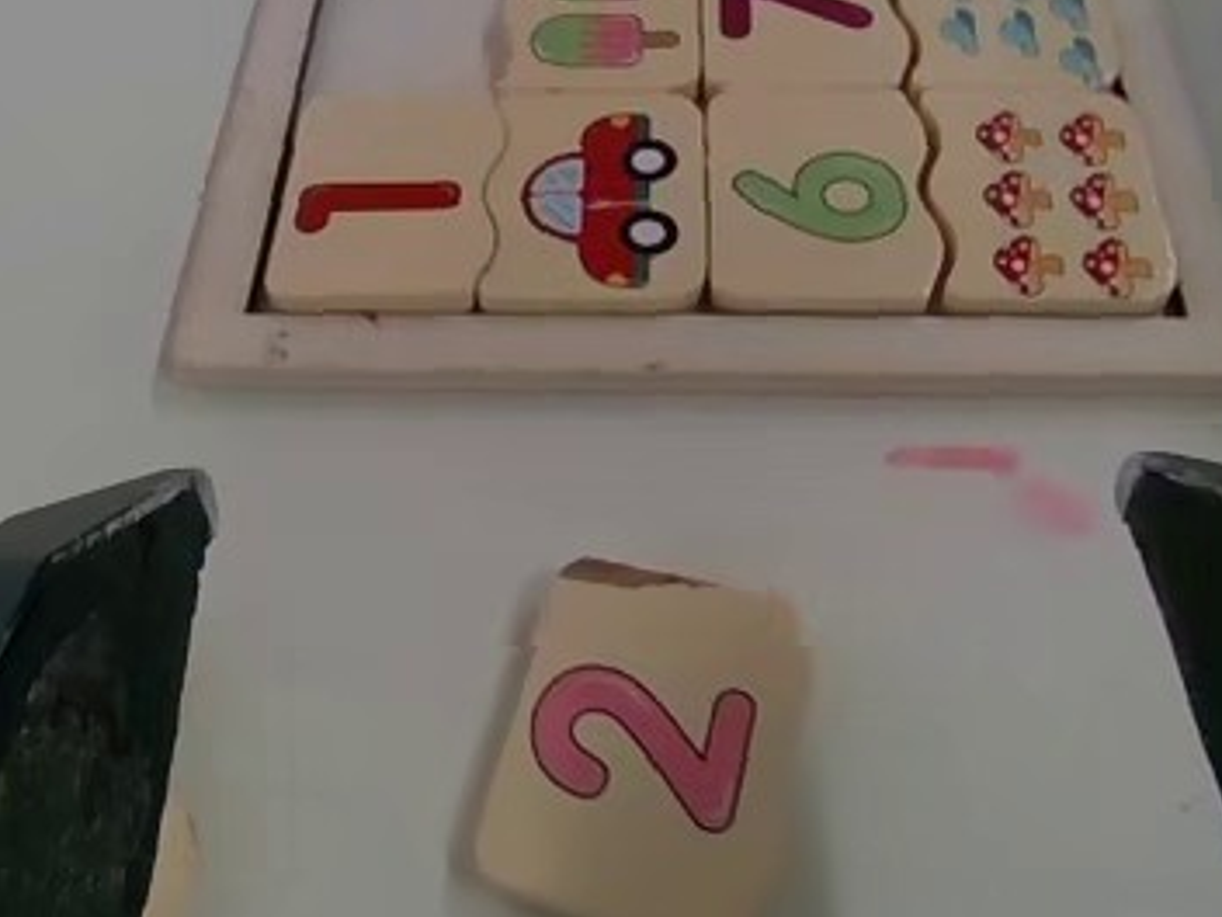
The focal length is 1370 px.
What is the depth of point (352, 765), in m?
0.135
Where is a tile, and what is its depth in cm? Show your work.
Position in the image: (633, 818)
Opposite edges: (516, 716), (788, 787)
Size in the image = √((788 - 516)² + (787 - 716)²) = 281 px
Physical size ≈ 2.7 cm
Distance from the camera = focal length · physical size / size in the image = 1370 · 2.7 / 281 = 13.2 cm
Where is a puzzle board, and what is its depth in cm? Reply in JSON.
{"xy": [748, 71], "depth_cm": 18.7}
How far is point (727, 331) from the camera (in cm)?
16.2
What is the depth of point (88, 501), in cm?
9.2
